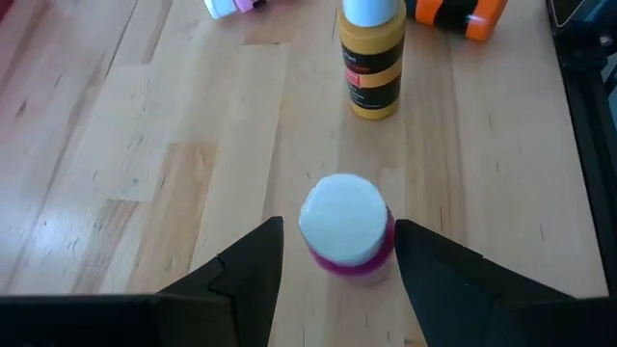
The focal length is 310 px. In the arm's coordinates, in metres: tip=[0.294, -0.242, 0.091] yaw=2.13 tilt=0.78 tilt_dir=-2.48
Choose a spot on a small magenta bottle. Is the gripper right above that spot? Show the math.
Small magenta bottle: pixel (346, 231)
Where the gripper would land: (340, 230)
Offset right in the image: about 0.002 m
Offset up in the image: about -0.004 m
Image right, in the arm's axes = (cos(yaw), sin(yaw)) = (cos(2.13), sin(2.13)) = (-0.531, 0.848)
Image up, in the arm's axes = (-sin(yaw), cos(yaw)) = (-0.848, -0.531)
Move = offset right * image right + offset up * image up = 0.002 * (-0.531, 0.848) + (-0.004) * (-0.848, -0.531) = (0.002, 0.004) m
Goal = tip + move = (0.294, -0.242) + (0.002, 0.004) = (0.296, -0.238) m
Distance to move = sqrt(0.002^2 + 0.004^2) = 0.004 m
Lined up (within 0.02 m)? 0.004 < 0.02, so yes
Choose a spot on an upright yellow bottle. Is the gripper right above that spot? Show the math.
Upright yellow bottle: pixel (371, 60)
Where the gripper would land: (340, 230)
Offset right in the image: about 0.019 m
Offset up in the image: about 0.095 m
Image right, in the arm's axes = (cos(yaw), sin(yaw)) = (cos(2.13), sin(2.13)) = (-0.531, 0.848)
Image up, in the arm's axes = (-sin(yaw), cos(yaw)) = (-0.848, -0.531)
Move = offset right * image right + offset up * image up = 0.019 * (-0.531, 0.848) + 0.095 * (-0.848, -0.531) = (-0.091, -0.034) m
Goal = tip + move = (0.294, -0.242) + (-0.091, -0.034) = (0.203, -0.276) m
Distance to move = sqrt((-0.091)^2 + (-0.034)^2) = 0.097 m
Lined up (within 0.02 m)? 0.097 >= 0.02, so no
